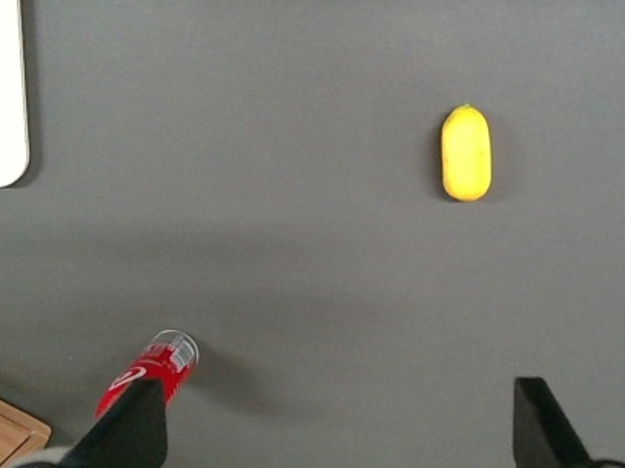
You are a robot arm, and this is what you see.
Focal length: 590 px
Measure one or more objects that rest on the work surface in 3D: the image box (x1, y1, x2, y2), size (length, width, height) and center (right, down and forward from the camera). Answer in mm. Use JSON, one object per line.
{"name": "yellow oblong object", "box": [441, 104, 491, 201], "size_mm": [82, 43, 51], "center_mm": [138, -75, 531]}

